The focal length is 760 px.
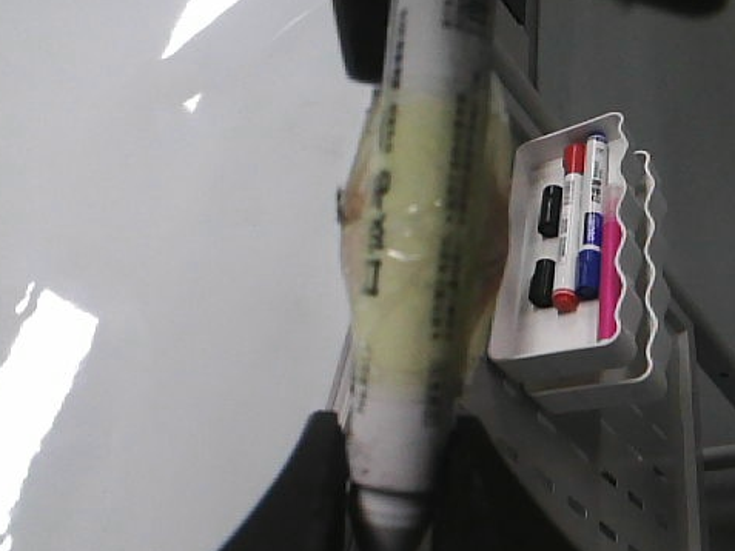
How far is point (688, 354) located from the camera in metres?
0.75

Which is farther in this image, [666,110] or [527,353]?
[666,110]

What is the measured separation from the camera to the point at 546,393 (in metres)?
0.49

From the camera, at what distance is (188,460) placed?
28.4cm

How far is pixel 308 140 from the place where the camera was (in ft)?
1.27

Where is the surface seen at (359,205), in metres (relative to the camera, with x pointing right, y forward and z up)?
(-0.001, 0.111, 0.010)

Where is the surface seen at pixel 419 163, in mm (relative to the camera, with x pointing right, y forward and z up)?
(7, 104, 15)

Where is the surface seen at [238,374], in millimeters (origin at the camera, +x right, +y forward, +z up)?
(-51, 306, -39)

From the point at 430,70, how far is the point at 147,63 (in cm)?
34.0

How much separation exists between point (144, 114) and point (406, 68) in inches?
12.18

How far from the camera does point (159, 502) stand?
27.5 cm

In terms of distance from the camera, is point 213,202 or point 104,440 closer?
point 104,440

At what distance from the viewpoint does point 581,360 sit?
0.45 m

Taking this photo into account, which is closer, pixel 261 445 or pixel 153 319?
pixel 261 445

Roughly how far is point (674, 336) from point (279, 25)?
52.1 centimetres

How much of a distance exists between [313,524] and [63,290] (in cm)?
26.9

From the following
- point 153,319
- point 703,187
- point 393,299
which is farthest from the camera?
point 703,187

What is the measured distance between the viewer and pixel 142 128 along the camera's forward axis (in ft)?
1.25

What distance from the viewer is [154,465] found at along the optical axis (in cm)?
28.3

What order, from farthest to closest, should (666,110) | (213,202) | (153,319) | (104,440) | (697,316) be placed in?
(666,110)
(697,316)
(213,202)
(153,319)
(104,440)

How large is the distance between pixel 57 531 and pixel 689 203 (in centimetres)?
138.9

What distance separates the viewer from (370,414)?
0.353 ft

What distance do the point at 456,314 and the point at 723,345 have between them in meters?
0.80
